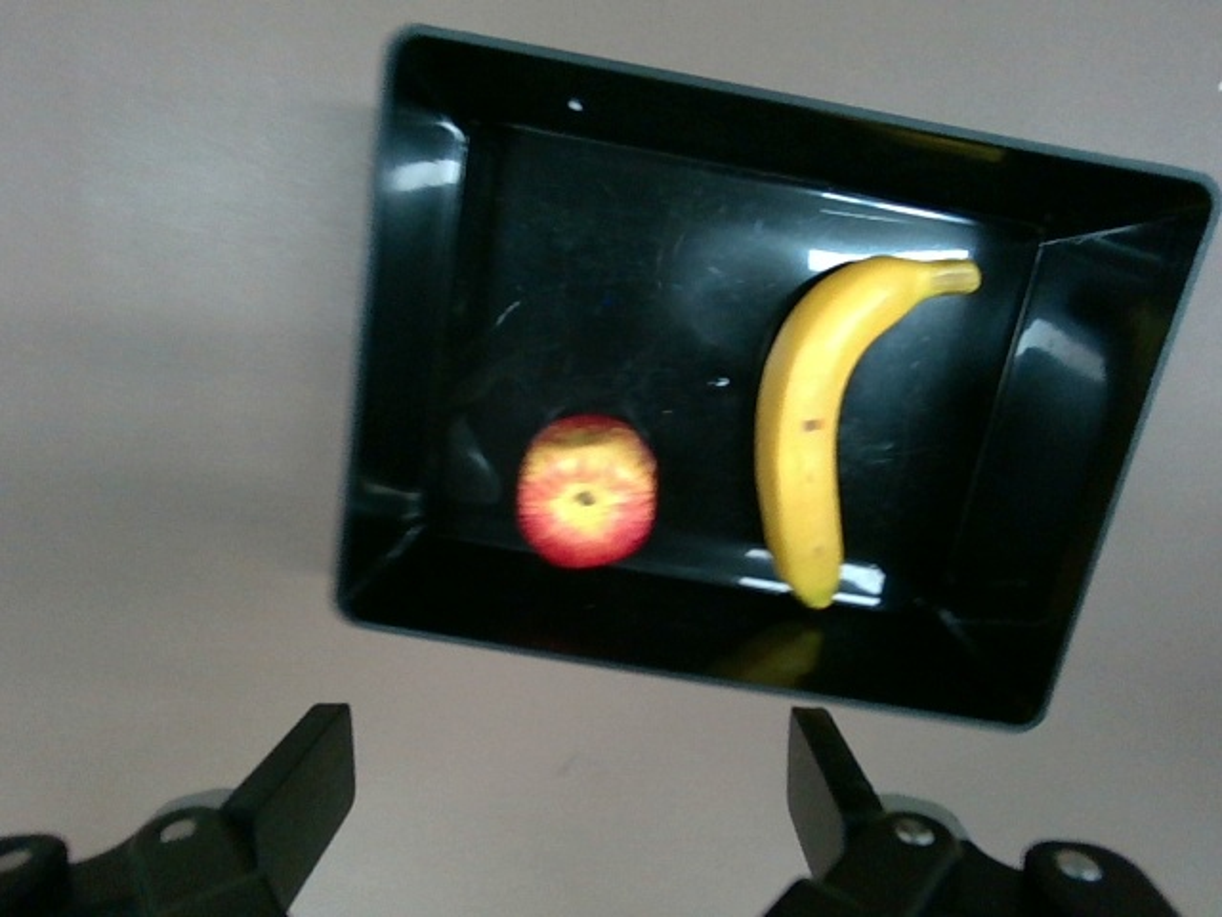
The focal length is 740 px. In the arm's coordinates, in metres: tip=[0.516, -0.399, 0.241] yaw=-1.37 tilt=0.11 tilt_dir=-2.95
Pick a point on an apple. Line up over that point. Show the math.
Apple: at (587, 476)
Where the gripper would land: (594, 524)
Gap right in the image ≈ -0.004 m
Gap up in the image ≈ 0.022 m
Image right, in the arm's axes = (cos(yaw), sin(yaw)) = (cos(-1.37), sin(-1.37)) = (0.199, -0.980)
Image up, in the arm's axes = (-sin(yaw), cos(yaw)) = (0.980, 0.199)
Move = gap right · image right + gap up · image up = -0.004 · (0.199, -0.980) + 0.022 · (0.980, 0.199) = (0.021, 0.008) m
Target = tip + move = (0.516, -0.399) + (0.021, 0.008) = (0.537, -0.391) m
Distance to move = √(0.021² + 0.008²) = 0.022 m
Lined up before moving (within 0.02 m)? 0.022 ≥ 0.02, so no
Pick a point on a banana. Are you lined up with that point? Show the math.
Banana: at (863, 297)
Where the gripper would land: (594, 524)
Gap right in the image ≈ 0.127 m
Gap up in the image ≈ 0.101 m
Image right, in the arm's axes = (cos(yaw), sin(yaw)) = (cos(-1.37), sin(-1.37)) = (0.199, -0.980)
Image up, in the arm's axes = (-sin(yaw), cos(yaw)) = (0.980, 0.199)
Move = gap right · image right + gap up · image up = 0.127 · (0.199, -0.980) + 0.101 · (0.980, 0.199) = (0.124, -0.104) m
Target = tip + move = (0.516, -0.399) + (0.124, -0.104) = (0.640, -0.503) m
Distance to move = √(0.124² + (-0.104)²) = 0.162 m
Lined up (within 0.02 m)? 0.162 ≥ 0.02, so no
